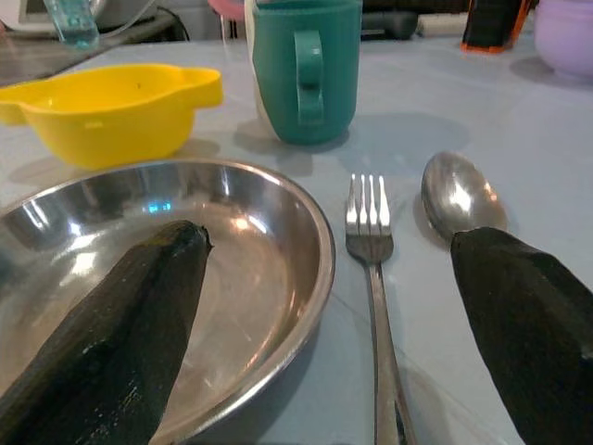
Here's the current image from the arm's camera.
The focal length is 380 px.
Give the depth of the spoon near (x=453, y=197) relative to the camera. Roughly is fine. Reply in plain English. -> The estimated depth of the spoon near (x=453, y=197) from the camera is 193 mm.
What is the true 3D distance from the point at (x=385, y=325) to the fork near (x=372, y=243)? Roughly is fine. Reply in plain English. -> The distance from the point at (x=385, y=325) to the fork near (x=372, y=243) is 49 mm.
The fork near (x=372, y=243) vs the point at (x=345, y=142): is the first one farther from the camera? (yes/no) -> No
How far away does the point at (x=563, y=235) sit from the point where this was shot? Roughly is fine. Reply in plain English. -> The distance between the lens and the point at (x=563, y=235) is 190 mm.
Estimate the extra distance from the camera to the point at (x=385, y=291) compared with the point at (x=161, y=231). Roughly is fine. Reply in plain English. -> Along the optical axis, the point at (x=385, y=291) is offset behind the point at (x=161, y=231) by 72 mm.
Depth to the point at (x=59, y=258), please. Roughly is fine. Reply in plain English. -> The distance from the camera to the point at (x=59, y=258) is 178 mm.
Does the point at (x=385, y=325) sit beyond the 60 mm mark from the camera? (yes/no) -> Yes
